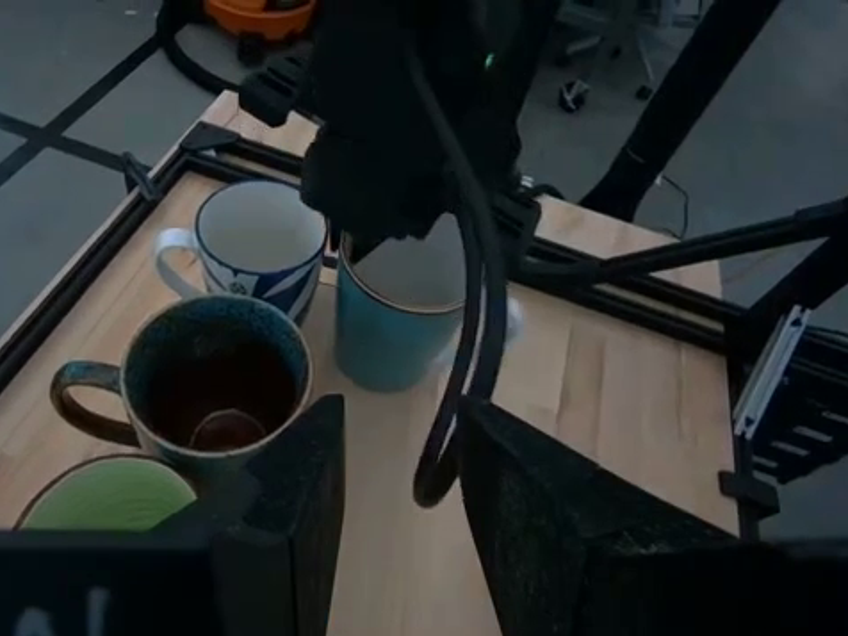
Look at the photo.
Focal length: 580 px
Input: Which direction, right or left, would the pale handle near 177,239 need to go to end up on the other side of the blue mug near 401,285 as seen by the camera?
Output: Right
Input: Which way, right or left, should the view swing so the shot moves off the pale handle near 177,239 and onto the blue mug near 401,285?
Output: Right
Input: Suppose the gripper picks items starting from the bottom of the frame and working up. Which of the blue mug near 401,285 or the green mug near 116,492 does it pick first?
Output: The green mug
